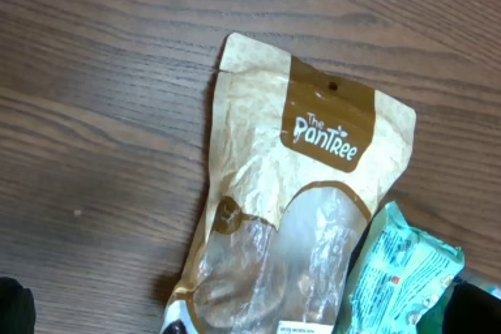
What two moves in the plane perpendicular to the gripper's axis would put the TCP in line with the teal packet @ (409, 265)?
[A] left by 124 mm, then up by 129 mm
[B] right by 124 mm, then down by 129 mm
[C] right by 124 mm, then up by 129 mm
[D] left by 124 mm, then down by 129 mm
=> B
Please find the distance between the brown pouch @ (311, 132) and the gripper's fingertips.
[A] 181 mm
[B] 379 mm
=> A
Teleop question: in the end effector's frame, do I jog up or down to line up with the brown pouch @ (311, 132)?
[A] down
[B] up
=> A
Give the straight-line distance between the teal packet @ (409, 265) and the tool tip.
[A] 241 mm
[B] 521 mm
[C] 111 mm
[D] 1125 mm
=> A
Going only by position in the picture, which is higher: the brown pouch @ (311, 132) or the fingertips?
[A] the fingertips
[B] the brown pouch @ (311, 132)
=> B
